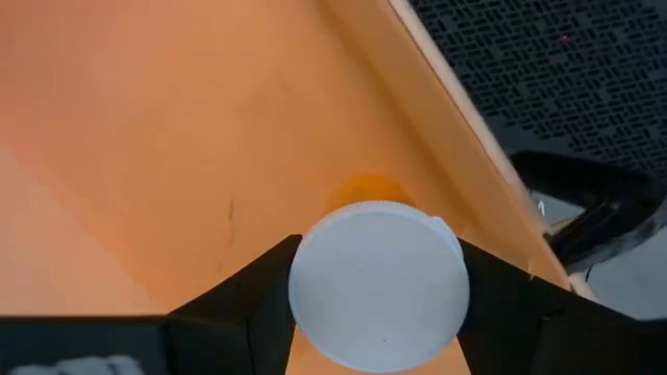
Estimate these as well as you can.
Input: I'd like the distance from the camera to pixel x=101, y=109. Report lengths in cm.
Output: 16.6 centimeters
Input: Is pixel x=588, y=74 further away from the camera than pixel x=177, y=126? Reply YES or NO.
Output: YES
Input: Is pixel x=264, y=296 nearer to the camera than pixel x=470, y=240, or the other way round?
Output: pixel x=264, y=296
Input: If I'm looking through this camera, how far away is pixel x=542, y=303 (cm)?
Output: 6.2 centimeters
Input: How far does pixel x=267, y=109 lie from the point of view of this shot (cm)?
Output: 16.8 centimeters
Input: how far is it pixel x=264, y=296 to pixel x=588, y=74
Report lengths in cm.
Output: 54.1 centimeters
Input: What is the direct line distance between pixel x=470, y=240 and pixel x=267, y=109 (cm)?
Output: 12.5 centimeters
